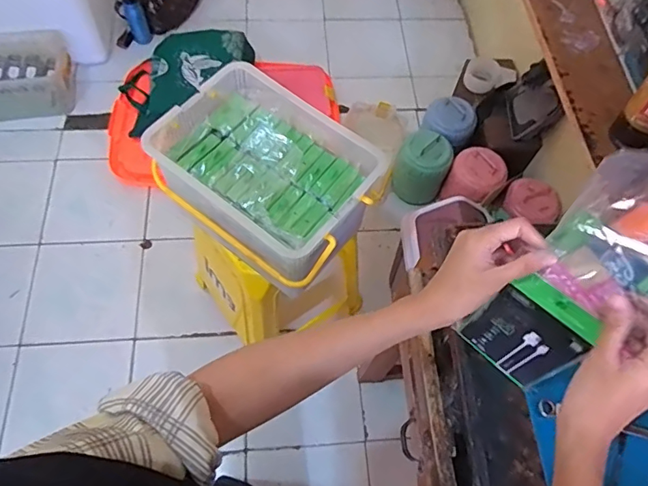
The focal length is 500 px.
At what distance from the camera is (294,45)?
1.764 metres

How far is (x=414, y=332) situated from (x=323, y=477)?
0.911m

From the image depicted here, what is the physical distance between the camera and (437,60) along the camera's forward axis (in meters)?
1.770

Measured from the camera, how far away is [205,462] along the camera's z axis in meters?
0.320

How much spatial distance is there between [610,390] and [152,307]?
3.953ft

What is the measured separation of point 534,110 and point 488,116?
0.406 ft

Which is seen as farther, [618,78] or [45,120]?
[45,120]

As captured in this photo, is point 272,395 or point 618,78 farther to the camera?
point 618,78

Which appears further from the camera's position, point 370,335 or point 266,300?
point 266,300

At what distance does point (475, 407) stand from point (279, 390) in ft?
0.845

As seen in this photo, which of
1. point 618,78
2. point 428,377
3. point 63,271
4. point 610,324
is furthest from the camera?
point 63,271

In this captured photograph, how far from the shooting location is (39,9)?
55.19 inches

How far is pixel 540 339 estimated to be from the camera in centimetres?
46.5

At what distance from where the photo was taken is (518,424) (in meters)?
0.535

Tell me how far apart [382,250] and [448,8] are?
105.9 centimetres

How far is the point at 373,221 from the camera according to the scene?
4.876 ft

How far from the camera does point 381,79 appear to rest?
1.731m

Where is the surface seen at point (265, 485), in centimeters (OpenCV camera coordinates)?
(-13.9, 57.2, 117.1)

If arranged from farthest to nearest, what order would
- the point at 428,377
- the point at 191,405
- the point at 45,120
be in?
the point at 45,120 > the point at 428,377 > the point at 191,405

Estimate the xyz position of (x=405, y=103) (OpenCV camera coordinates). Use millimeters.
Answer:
(273, -469, 1672)

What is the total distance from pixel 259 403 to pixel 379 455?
93.2cm

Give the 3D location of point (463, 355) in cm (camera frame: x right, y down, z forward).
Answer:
(15.9, 12.8, 56.3)

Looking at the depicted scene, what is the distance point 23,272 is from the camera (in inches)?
51.28
